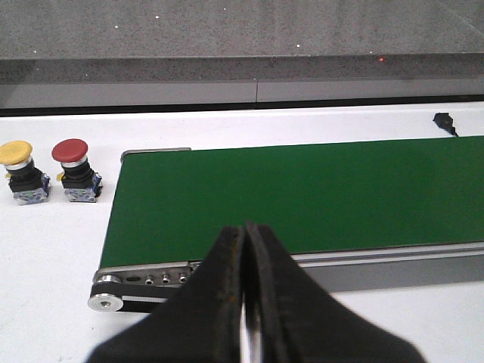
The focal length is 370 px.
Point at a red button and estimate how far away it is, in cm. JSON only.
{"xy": [71, 150], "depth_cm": 42.1}
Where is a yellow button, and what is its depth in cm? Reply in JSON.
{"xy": [13, 151], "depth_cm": 41.7}
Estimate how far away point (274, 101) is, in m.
0.620
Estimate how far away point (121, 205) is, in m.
0.368
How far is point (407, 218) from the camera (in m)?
0.361
